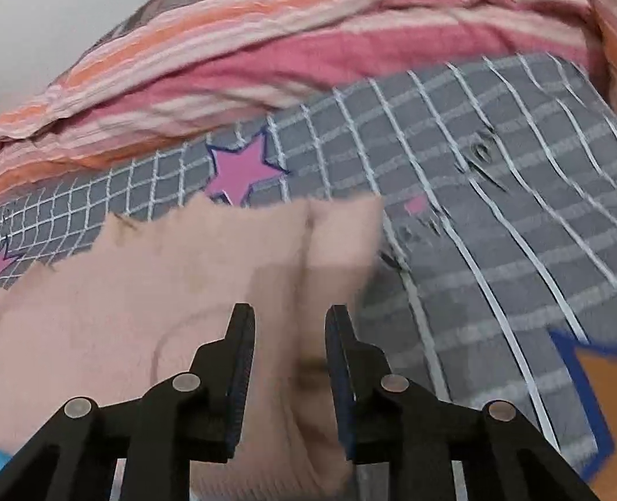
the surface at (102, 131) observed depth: 0.458 m.
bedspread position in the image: (543, 235)
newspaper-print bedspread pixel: No newspaper-print bedspread visible.
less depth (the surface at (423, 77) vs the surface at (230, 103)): The surface at (423, 77).
